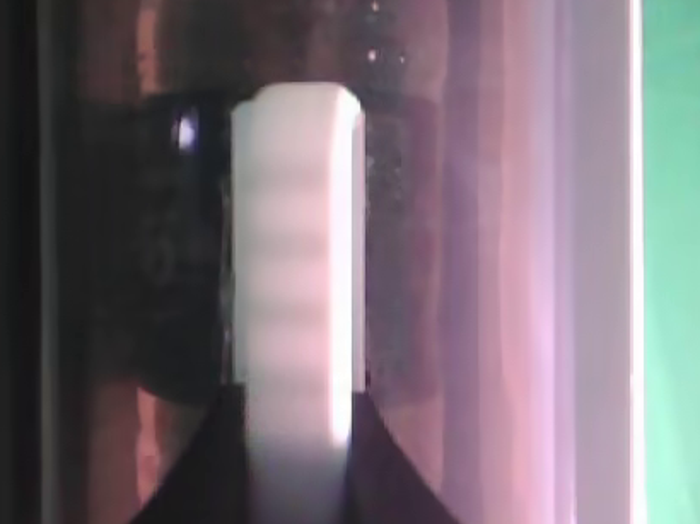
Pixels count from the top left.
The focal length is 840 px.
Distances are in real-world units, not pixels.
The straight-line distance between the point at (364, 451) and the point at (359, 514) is 1.1 cm.
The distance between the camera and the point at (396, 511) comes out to 8.7 cm.
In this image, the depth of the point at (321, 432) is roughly 10.0 cm.
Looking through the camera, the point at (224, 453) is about 9.7 cm away.
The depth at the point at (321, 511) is 10.0 cm.
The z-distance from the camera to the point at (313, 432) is 10.0 cm.
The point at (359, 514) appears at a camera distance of 8.9 cm.
